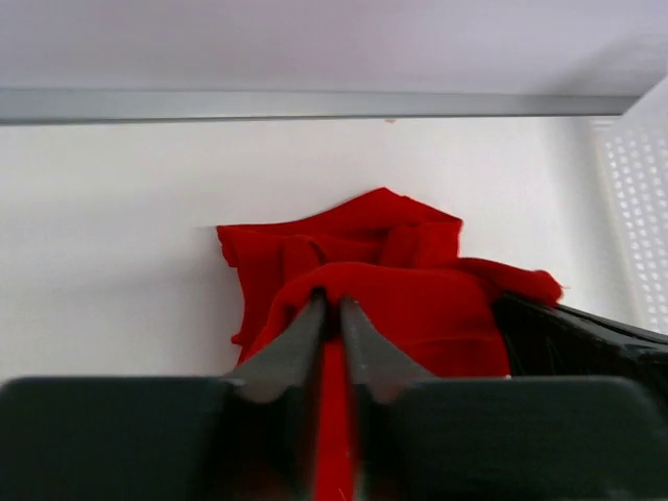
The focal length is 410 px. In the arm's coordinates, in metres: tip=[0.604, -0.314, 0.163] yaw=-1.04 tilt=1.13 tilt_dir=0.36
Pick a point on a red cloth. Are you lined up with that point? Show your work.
Red cloth: pixel (381, 249)
Going straight down, the gripper lands at: (323, 306)
Gap right in the picture ≈ 0.085 m
Gap up in the picture ≈ 0.057 m
Picture right, in the arm's axes = (cos(yaw), sin(yaw)) = (cos(-1.04), sin(-1.04)) = (0.506, -0.862)
Picture up, in the arm's axes = (-sin(yaw), cos(yaw)) = (0.862, 0.506)
Move = gap right · picture right + gap up · picture up = 0.085 · (0.506, -0.862) + 0.057 · (0.862, 0.506) = (0.092, -0.044) m
Goal = tip + move = (0.604, -0.314) + (0.092, -0.044) = (0.696, -0.358) m
Distance to move = √(0.092² + (-0.044)²) = 0.102 m
Lined up (within 0.02 m)? 0.102 ≥ 0.02, so no
